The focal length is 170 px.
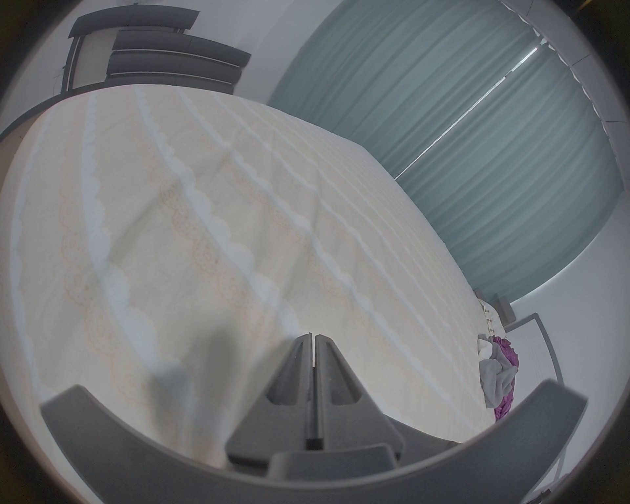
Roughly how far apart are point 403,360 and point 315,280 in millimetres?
140

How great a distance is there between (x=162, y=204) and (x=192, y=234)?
0.035 meters

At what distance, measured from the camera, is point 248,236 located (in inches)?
5.15

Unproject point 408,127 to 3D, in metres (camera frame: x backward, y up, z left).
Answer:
(-1.049, 0.982, -0.741)

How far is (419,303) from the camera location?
0.847 feet

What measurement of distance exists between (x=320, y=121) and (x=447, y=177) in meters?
1.233

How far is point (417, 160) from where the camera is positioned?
44.09 inches

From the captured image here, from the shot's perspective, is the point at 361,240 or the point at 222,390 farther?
the point at 361,240

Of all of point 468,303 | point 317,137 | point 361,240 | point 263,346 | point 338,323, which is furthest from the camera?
point 468,303

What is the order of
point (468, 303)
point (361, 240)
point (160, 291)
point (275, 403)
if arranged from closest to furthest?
point (275, 403) < point (160, 291) < point (361, 240) < point (468, 303)

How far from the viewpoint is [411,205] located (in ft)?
2.815

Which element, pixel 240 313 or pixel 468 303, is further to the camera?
pixel 468 303

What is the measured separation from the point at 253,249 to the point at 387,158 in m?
1.498

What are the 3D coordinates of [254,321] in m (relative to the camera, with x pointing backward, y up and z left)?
(-0.099, -0.044, 0.038)

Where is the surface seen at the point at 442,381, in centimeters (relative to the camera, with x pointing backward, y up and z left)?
(-18.4, -20.2, -19.8)

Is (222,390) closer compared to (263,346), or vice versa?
(222,390)

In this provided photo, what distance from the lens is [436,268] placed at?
1.515 ft

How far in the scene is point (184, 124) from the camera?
0.152 m

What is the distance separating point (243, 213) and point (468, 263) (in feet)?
5.739

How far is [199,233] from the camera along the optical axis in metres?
0.105

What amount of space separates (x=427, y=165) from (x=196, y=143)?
4.917ft

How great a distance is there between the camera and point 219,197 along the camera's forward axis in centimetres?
13.2

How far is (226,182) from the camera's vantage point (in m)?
0.146
